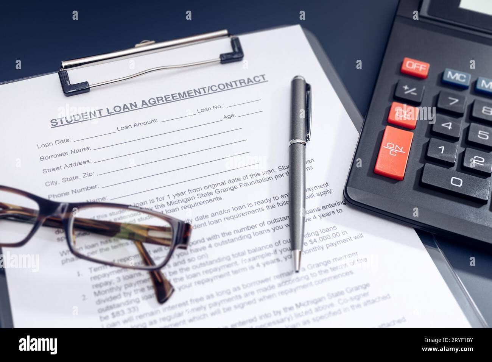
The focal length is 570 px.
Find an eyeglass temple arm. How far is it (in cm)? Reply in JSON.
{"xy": [156, 276], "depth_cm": 32.4}
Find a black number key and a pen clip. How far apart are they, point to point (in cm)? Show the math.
Black number key: pixel (442, 151), depth ≈ 35.3 cm
Pen clip: pixel (308, 111), depth ≈ 38.0 cm
Gap across the image ≈ 8.4 cm
Depth gap = 38.0 − 35.3 = 2.7 cm
Total distance = √(gap across the image² + depth gap²) = √(8.4² + 2.7²) = 8.8 cm
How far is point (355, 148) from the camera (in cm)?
37.1
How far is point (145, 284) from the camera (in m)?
0.324
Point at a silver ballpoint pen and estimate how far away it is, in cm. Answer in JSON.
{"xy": [298, 164], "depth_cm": 35.5}
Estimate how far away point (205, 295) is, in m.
0.321
